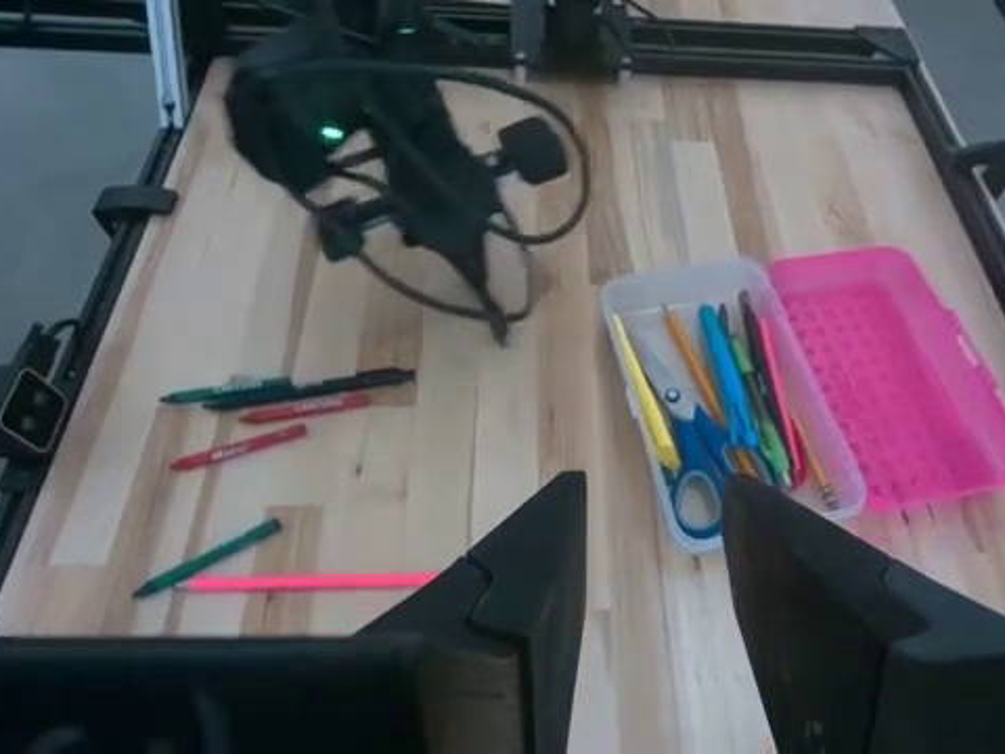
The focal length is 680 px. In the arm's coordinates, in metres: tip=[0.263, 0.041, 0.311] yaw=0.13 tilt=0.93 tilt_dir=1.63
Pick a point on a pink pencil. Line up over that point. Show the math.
Pink pencil: at (304, 583)
Spot straight below the gripper: (554, 720)
Error right in the image: about -0.155 m
Error up in the image: about 0.072 m
Image right, in the arm's axes = (cos(yaw), sin(yaw)) = (cos(0.13), sin(0.13)) = (0.992, 0.130)
Image up, in the arm's axes = (-sin(yaw), cos(yaw)) = (-0.130, 0.992)
Move = error right * image right + error up * image up = -0.155 * (0.992, 0.130) + 0.072 * (-0.130, 0.992) = (-0.163, 0.051) m
New position = tip + move = (0.263, 0.041) + (-0.163, 0.051) = (0.100, 0.092) m
Distance to move = sqrt((-0.163)^2 + 0.051^2) = 0.171 m
Lined up to begin with (within 0.02 m)? 0.171 >= 0.02, so no
